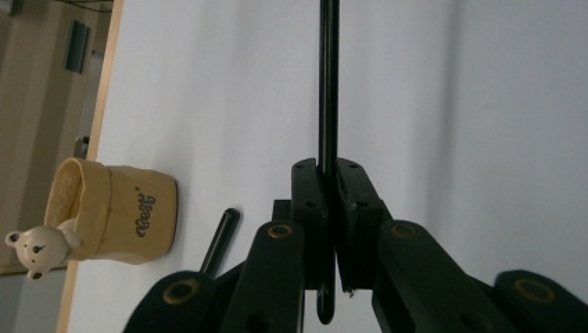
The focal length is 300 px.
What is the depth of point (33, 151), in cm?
115.0
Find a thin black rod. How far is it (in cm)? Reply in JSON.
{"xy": [229, 219], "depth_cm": 21.5}
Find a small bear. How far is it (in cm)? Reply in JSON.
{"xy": [43, 244], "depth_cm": 18.7}
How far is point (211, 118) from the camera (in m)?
0.26
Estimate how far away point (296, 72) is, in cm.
20.9
